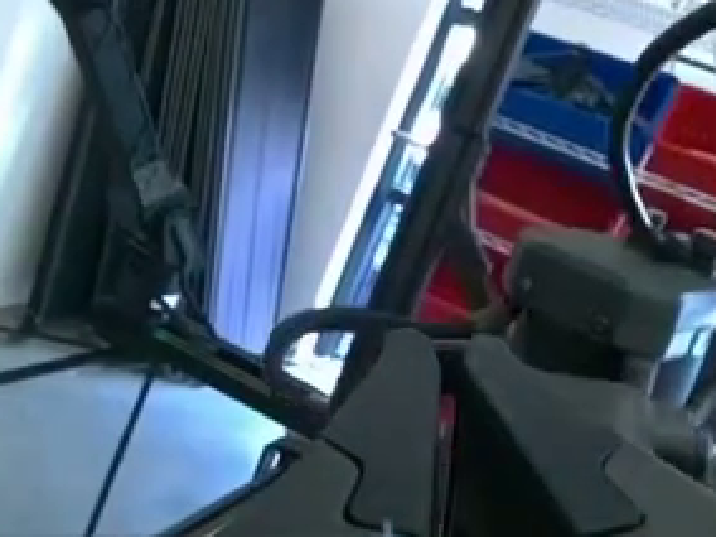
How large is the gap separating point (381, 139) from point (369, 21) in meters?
0.470

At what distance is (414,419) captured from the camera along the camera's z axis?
0.079 metres

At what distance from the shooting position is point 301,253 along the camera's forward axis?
3.411m

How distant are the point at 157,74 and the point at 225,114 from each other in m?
0.266

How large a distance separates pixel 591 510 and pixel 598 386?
14.6 cm

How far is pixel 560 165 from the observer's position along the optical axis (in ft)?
8.566

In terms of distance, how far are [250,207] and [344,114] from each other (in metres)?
0.587

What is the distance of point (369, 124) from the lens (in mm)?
3294

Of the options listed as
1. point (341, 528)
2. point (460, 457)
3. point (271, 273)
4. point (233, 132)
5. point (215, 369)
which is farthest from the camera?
point (271, 273)

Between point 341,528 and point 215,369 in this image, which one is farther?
point 215,369

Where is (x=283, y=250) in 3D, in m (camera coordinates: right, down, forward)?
(-0.300, -0.074, 3.360)

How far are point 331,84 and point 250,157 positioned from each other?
0.556 metres

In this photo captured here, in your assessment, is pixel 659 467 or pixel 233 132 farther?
pixel 233 132

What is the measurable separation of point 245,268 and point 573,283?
2.900 meters

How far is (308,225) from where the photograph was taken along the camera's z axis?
3.387 meters

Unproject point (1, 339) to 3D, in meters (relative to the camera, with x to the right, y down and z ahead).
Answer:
(-1.136, 0.223, 2.653)

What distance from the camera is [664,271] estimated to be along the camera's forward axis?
252 millimetres

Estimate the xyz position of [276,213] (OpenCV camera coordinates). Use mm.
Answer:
(-319, -220, 3235)

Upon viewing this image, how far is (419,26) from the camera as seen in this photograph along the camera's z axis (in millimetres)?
3206

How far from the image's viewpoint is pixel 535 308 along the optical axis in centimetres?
23.9

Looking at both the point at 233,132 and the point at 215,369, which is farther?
the point at 233,132

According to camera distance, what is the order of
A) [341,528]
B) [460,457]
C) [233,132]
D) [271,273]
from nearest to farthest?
[341,528] → [460,457] → [233,132] → [271,273]

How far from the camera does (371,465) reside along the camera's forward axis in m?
0.069
